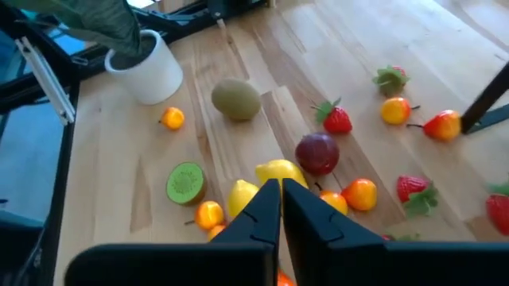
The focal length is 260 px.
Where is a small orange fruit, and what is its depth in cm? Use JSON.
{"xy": [172, 118], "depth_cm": 37.0}
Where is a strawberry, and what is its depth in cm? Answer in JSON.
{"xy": [416, 189], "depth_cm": 24.1}
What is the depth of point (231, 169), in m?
0.330
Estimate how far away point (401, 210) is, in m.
0.260
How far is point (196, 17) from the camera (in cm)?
49.3
